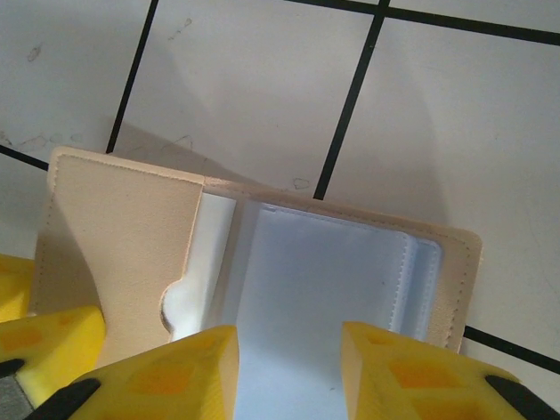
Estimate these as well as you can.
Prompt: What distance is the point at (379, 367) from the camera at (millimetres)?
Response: 67

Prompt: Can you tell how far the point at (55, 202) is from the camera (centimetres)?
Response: 13.9

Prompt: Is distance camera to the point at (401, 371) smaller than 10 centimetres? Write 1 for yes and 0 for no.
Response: 1

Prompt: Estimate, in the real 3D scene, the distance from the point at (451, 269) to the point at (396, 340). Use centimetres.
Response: 5.2

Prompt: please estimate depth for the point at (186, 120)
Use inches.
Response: 5.9

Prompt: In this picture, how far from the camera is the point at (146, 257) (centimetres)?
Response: 13.7

